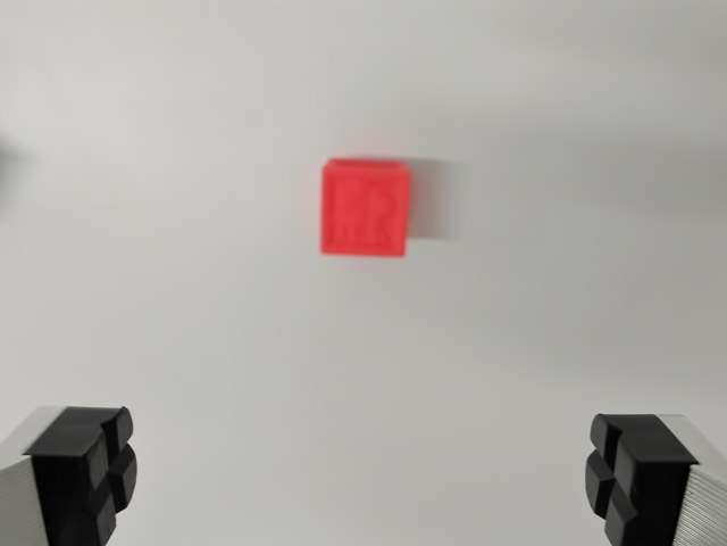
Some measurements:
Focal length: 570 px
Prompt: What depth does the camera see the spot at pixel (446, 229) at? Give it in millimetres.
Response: Close to 407 mm.

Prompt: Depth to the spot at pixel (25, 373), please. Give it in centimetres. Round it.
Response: It's roughly 44 cm from the lens.

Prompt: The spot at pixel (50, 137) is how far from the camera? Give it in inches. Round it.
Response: Approximately 15 in.

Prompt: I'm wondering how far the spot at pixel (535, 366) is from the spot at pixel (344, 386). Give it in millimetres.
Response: Around 146 mm.

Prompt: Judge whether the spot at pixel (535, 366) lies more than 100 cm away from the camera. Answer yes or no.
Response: No.

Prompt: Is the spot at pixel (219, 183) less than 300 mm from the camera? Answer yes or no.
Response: No.

